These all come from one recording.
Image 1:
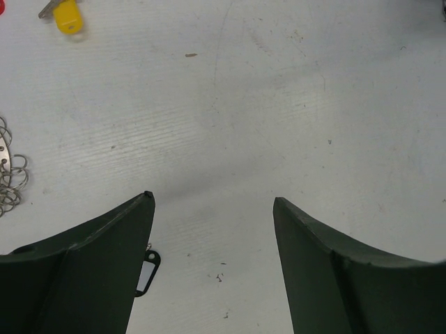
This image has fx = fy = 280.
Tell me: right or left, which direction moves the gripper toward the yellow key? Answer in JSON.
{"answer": "left"}
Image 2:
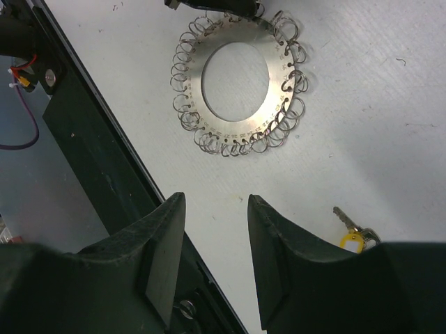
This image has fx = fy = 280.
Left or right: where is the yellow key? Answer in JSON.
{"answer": "right"}
